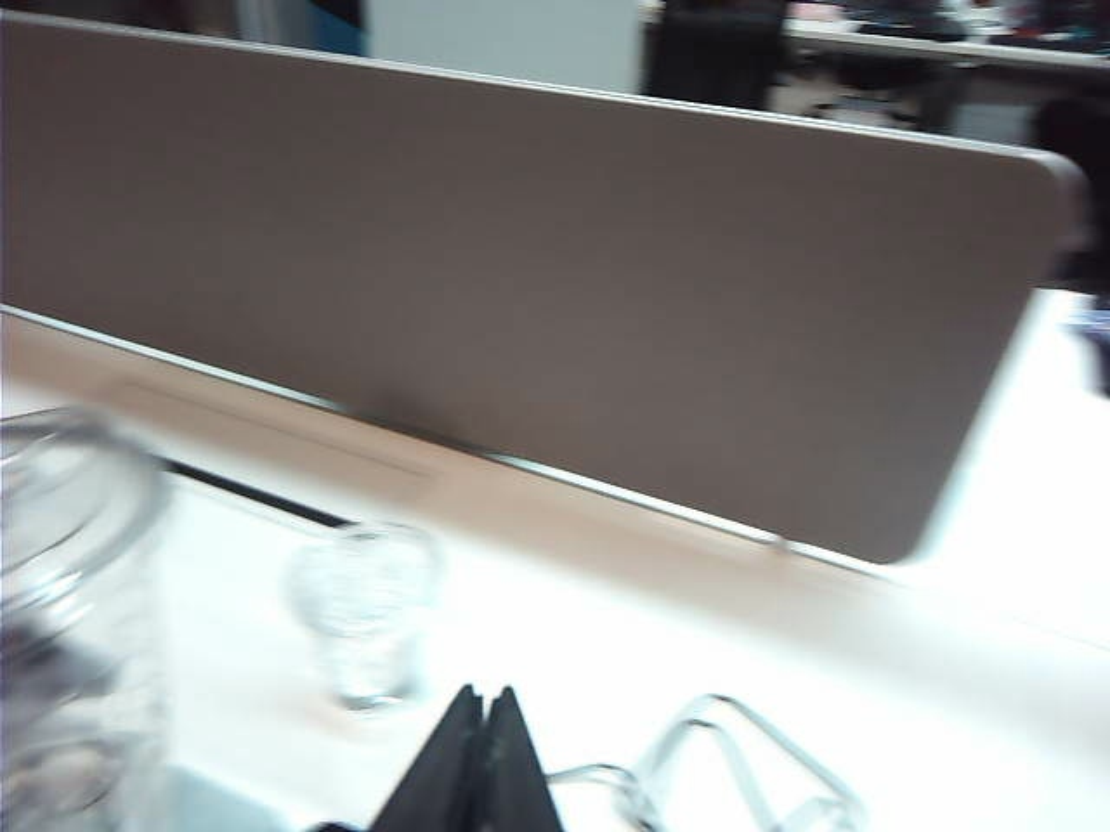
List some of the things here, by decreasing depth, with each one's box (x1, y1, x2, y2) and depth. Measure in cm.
1. black office chair: [643, 0, 787, 109]; 291.3 cm
2. brown desk divider panel: [2, 14, 1074, 562]; 54.7 cm

